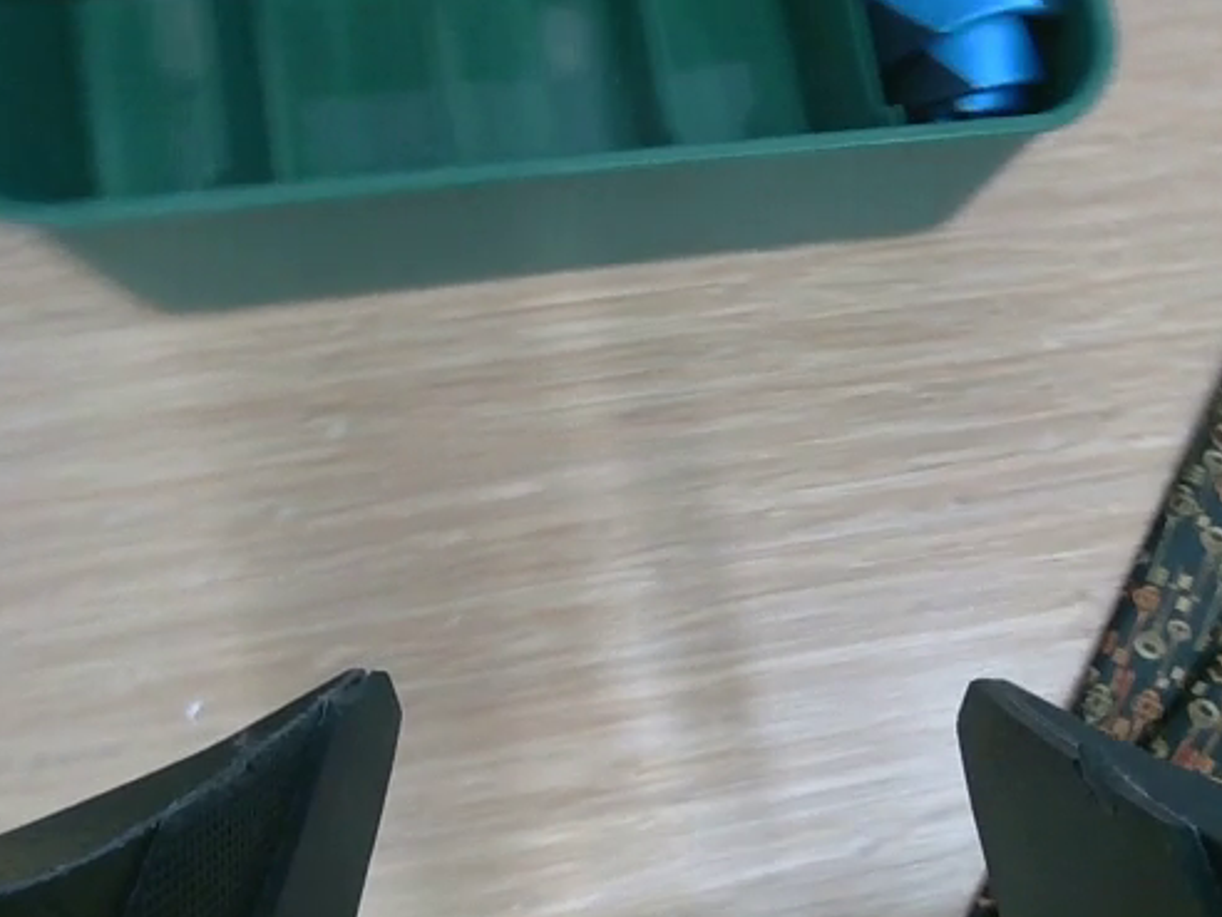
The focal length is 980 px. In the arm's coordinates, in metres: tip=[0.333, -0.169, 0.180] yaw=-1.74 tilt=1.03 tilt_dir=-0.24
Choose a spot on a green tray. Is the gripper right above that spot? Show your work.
Green tray: pixel (229, 145)
Going straight down, the gripper lands at: (621, 722)
Gap right in the picture ≈ -0.128 m
Gap up in the picture ≈ 0.183 m
Picture right, in the arm's axes = (cos(yaw), sin(yaw)) = (cos(-1.74), sin(-1.74)) = (-0.168, -0.986)
Picture up, in the arm's axes = (-sin(yaw), cos(yaw)) = (0.986, -0.168)
Move = gap right · picture right + gap up · picture up = -0.128 · (-0.168, -0.986) + 0.183 · (0.986, -0.168) = (0.202, 0.095) m
New position = tip + move = (0.333, -0.169) + (0.202, 0.095) = (0.535, -0.074) m
Distance to move = √(0.202² + 0.095²) = 0.223 m
Lined up (within 0.02 m)? 0.223 ≥ 0.02, so no
